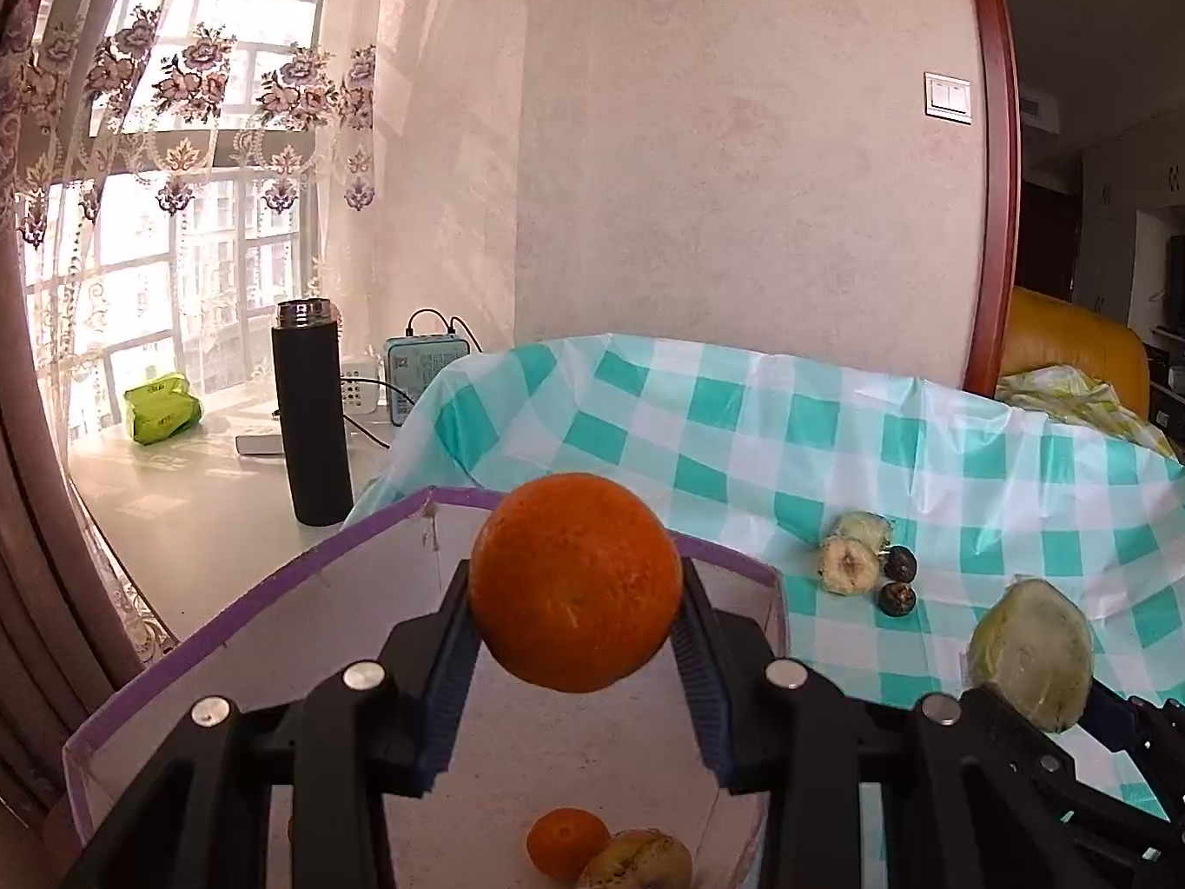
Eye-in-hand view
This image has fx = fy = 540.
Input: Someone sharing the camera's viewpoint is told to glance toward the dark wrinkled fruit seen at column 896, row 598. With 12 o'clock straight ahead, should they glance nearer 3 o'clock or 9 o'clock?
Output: 3 o'clock
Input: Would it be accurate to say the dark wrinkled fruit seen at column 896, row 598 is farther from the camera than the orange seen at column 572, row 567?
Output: yes
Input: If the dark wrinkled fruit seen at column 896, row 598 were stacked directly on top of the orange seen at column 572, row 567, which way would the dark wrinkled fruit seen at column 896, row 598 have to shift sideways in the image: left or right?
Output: left
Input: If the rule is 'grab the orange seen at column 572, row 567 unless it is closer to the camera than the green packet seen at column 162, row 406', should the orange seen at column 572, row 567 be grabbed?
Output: no
